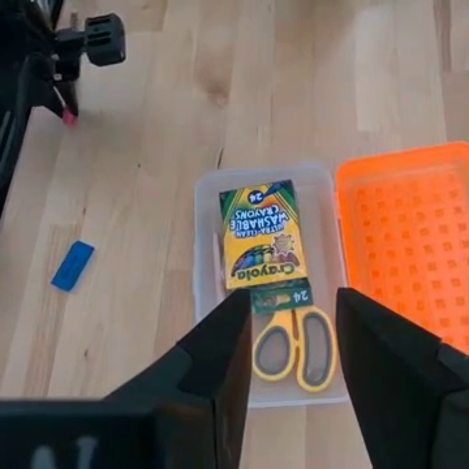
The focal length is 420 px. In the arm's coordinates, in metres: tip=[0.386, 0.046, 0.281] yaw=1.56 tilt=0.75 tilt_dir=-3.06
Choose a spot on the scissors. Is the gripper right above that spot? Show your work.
Scissors: at (300, 326)
Spot straight below the gripper: (292, 376)
Offset right in the picture ≈ 0.009 m
Offset up in the picture ≈ 0.042 m
Picture right, in the arm's axes = (cos(yaw), sin(yaw)) = (cos(1.56), sin(1.56)) = (0.011, 1.000)
Picture up, in the arm's axes = (-sin(yaw), cos(yaw)) = (-1.000, 0.011)
Move = offset right · picture right + offset up · picture up = 0.009 · (0.011, 1.000) + 0.042 · (-1.000, 0.011) = (-0.042, 0.009) m
New position = tip + move = (0.386, 0.046) + (-0.042, 0.009) = (0.344, 0.055) m
Length of the move = √((-0.042)² + 0.009²) = 0.043 m
Lined up (within 0.02 m)? 0.043 ≥ 0.02, so no
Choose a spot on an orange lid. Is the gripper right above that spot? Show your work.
Orange lid: at (433, 262)
Spot straight below the gripper: (292, 376)
Offset right in the picture ≈ 0.132 m
Offset up in the picture ≈ 0.098 m
Picture right, in the arm's axes = (cos(yaw), sin(yaw)) = (cos(1.56), sin(1.56)) = (0.011, 1.000)
Picture up, in the arm's axes = (-sin(yaw), cos(yaw)) = (-1.000, 0.011)
Move = offset right · picture right + offset up · picture up = 0.132 · (0.011, 1.000) + 0.098 · (-1.000, 0.011) = (-0.097, 0.133) m
New position = tip + move = (0.386, 0.046) + (-0.097, 0.133) = (0.289, 0.179) m
Length of the move = √((-0.097)² + 0.133²) = 0.165 m
Lined up (within 0.02 m)? 0.165 ≥ 0.02, so no
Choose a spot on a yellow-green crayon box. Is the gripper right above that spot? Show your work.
Yellow-green crayon box: at (259, 209)
Spot straight below the gripper: (292, 376)
Offset right in the picture ≈ -0.025 m
Offset up in the picture ≈ 0.144 m
Picture right, in the arm's axes = (cos(yaw), sin(yaw)) = (cos(1.56), sin(1.56)) = (0.011, 1.000)
Picture up, in the arm's axes = (-sin(yaw), cos(yaw)) = (-1.000, 0.011)
Move = offset right · picture right + offset up · picture up = -0.025 · (0.011, 1.000) + 0.144 · (-1.000, 0.011) = (-0.144, -0.023) m
New position = tip + move = (0.386, 0.046) + (-0.144, -0.023) = (0.242, 0.023) m
Length of the move = √((-0.144)² + (-0.023)²) = 0.146 m
Lined up (within 0.02 m)? 0.146 ≥ 0.02, so no
